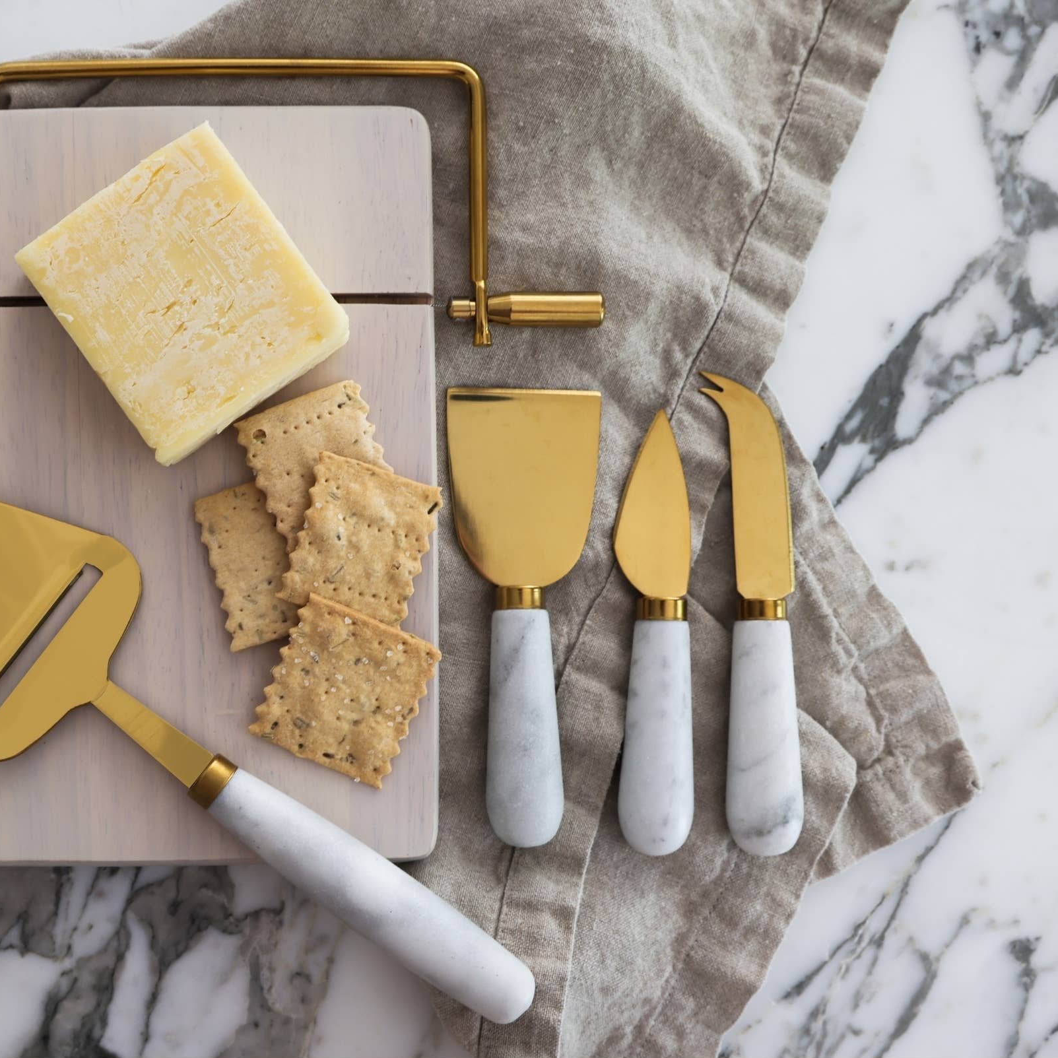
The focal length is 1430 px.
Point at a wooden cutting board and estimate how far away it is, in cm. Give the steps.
Location: (118, 487)
Endpoints: (134, 862), (171, 107)
Size in the image = sqrt((171 - 134)**2 + (862 - 107)**2) = 756 px
Physical size ~ 21.9 cm
Depth = focal length * physical size / size in the image = 1430 * 21.9 / 756 = 41.4 cm
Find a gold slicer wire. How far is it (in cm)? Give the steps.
Location: (410, 68)
Endpoints: (3, 63), (600, 296)
Size in the image = sqrt((600 - 3)**2 + (296 - 63)**2) = 641 px
Physical size ~ 19.0 cm
Depth = focal length * physical size / size in the image = 1430 * 19.0 / 641 = 42.4 cm
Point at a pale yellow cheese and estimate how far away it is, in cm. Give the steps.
Location: (184, 293)
Endpoints: (107, 187), (263, 398)
Size in the image = sqrt((263 - 107)**2 + (398 - 187)**2) = 262 px
Physical size ~ 7.2 cm
Depth = focal length * physical size / size in the image = 1430 * 7.2 / 262 = 39.3 cm
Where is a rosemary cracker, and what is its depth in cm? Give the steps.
Location: (345, 690)
Endpoints: (307, 759), (382, 624)
Size in the image = sqrt((382 - 307)**2 + (759 - 624)**2) = 154 px
Physical size ~ 4.4 cm
Depth = focal length * physical size / size in the image = 1430 * 4.4 / 154 = 40.9 cm
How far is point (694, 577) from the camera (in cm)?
43.8
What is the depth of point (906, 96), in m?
0.46
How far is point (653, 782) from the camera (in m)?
0.42
